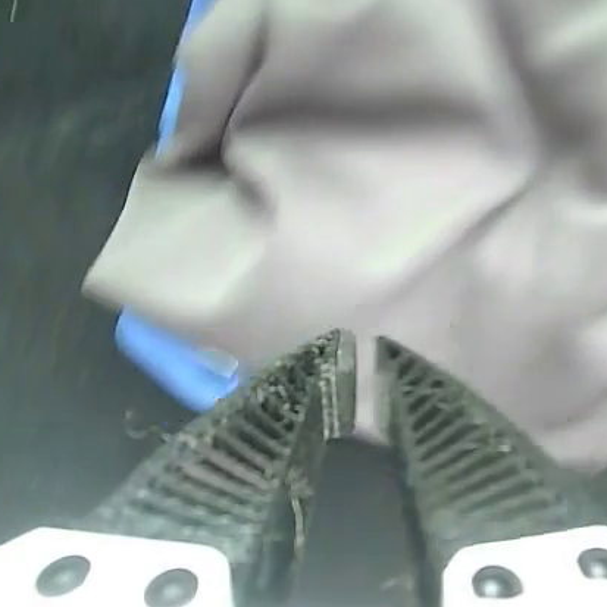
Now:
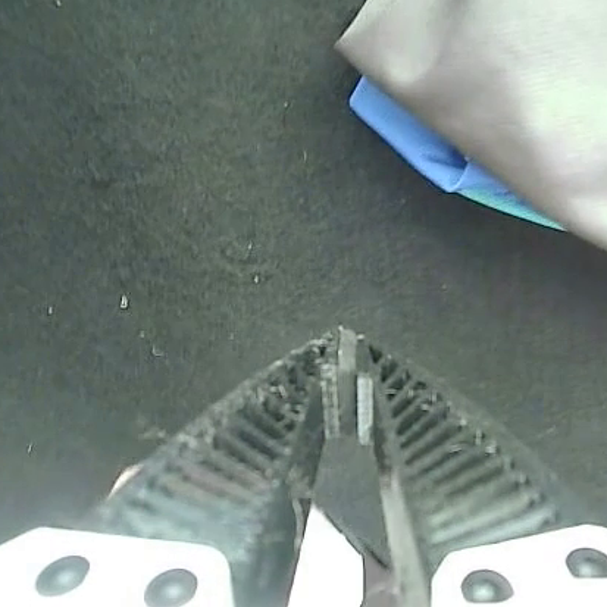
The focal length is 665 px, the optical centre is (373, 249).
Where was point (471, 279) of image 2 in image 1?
hidden
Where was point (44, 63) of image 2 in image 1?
out of view
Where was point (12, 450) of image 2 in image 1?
out of view
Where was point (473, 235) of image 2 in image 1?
hidden
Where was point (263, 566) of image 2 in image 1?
on the gripper
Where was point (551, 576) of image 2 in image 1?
on the gripper
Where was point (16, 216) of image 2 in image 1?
out of view
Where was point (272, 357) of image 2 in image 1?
hidden
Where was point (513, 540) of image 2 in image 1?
on the gripper
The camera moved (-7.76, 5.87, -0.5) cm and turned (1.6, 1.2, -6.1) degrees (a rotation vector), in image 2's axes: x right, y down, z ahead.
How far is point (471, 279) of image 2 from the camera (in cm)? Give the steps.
Same point in image 1: hidden, so can't triangulate
Estimated depth ≈ 25.7 cm
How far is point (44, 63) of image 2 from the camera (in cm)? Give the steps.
Same point in image 1: out of view, so can't triangulate
Estimated depth ≈ 22.9 cm
